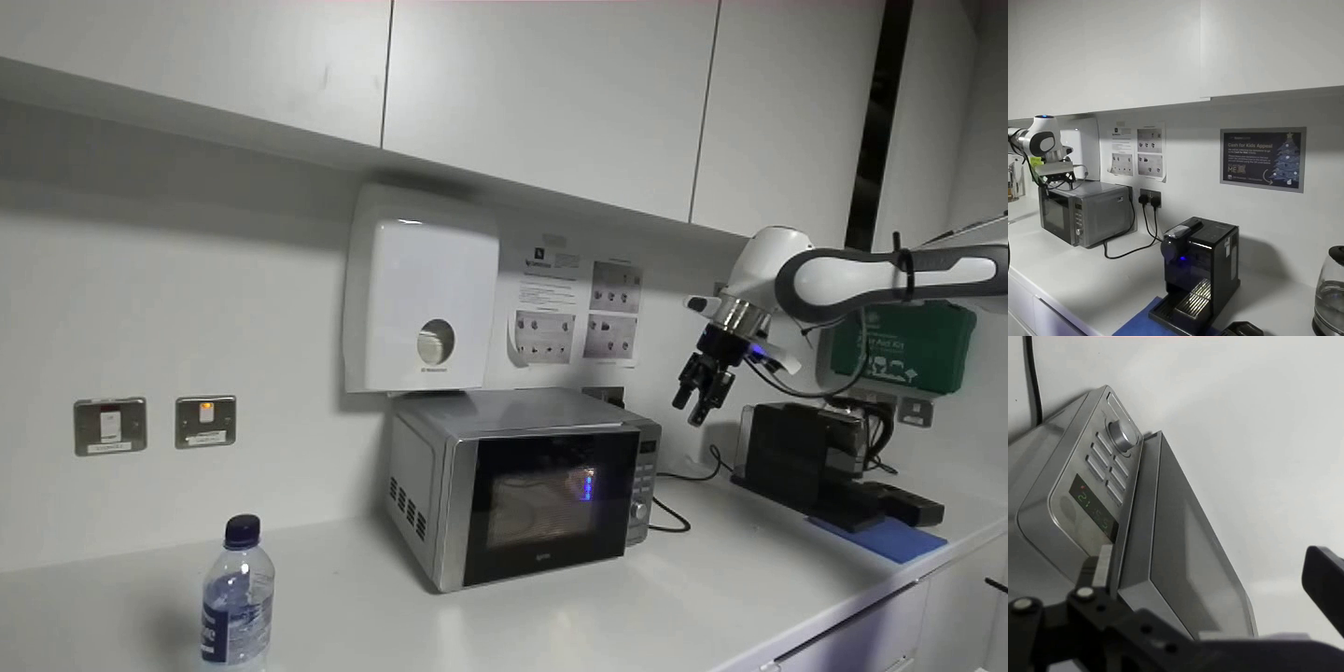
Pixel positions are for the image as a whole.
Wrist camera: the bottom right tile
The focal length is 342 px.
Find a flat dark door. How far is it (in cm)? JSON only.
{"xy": [1191, 536], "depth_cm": 37.5}
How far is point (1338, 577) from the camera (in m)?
0.14
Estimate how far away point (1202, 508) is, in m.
0.49
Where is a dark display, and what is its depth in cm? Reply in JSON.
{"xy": [1093, 507], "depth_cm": 25.0}
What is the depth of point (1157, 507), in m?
0.30
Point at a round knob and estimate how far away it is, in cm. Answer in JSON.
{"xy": [1122, 435], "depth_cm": 32.9}
